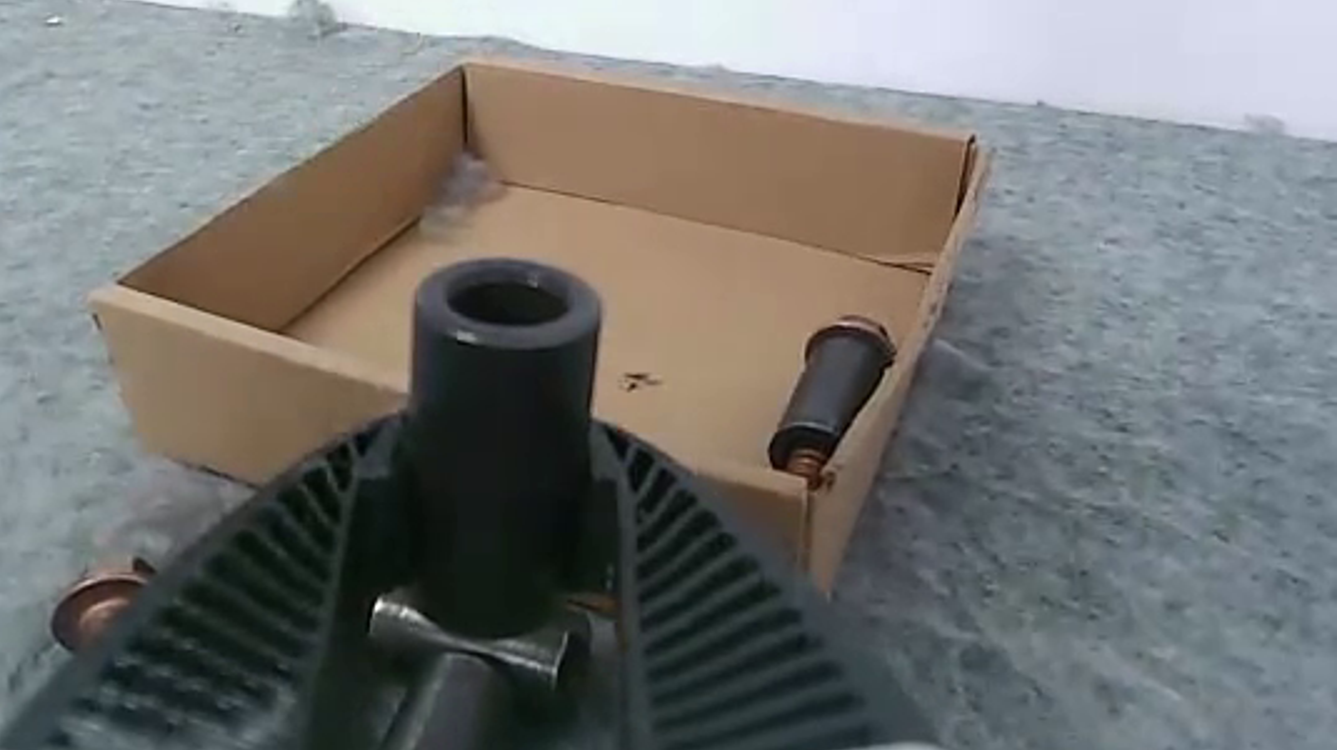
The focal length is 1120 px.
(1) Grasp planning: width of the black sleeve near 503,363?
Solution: Looks like 1.9 cm.
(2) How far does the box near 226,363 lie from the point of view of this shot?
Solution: Depth: 21.3 cm.
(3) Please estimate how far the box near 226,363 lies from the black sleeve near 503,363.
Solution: Approximately 12.5 cm.
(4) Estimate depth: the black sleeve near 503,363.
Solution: The depth is 10.4 cm.
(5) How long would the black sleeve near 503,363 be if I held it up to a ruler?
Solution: I'd put the black sleeve near 503,363 at 4.0 cm.
